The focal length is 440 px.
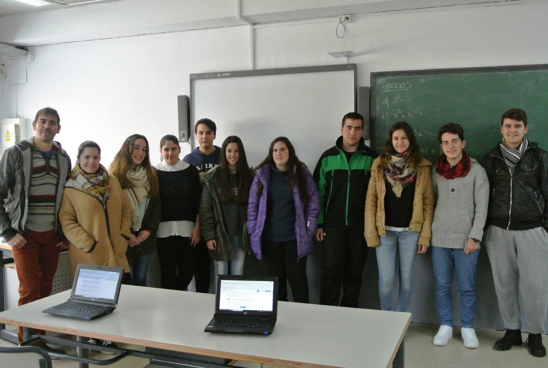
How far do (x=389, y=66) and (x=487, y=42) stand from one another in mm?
769

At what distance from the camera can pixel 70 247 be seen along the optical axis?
122 inches

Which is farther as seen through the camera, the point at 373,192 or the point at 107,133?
the point at 107,133

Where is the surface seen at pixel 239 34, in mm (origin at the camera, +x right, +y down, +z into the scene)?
(-330, -1425, 4250)

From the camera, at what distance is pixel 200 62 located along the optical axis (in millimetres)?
4410

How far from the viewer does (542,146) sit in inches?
136

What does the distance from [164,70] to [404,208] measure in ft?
9.16

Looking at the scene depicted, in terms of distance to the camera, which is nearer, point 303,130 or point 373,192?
point 373,192

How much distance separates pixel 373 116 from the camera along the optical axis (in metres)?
3.82

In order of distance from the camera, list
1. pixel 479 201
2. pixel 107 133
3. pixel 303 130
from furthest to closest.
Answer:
pixel 107 133 → pixel 303 130 → pixel 479 201

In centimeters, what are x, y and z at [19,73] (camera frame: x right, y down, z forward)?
(-300, -130, 524)

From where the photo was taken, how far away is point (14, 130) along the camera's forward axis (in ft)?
17.0

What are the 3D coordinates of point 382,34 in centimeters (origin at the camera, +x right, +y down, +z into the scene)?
(92, -127, 379)

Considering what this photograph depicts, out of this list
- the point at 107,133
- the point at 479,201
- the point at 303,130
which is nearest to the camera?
the point at 479,201

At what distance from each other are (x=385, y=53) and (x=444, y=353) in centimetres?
242

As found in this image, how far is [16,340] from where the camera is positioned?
332 cm

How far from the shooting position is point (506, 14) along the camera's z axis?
350 centimetres

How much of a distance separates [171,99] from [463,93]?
2770mm

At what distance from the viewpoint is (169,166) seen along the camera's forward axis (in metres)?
3.52

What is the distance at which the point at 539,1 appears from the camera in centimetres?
341

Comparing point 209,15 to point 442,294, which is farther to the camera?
point 209,15

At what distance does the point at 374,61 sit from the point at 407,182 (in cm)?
120

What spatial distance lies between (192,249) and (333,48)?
213cm
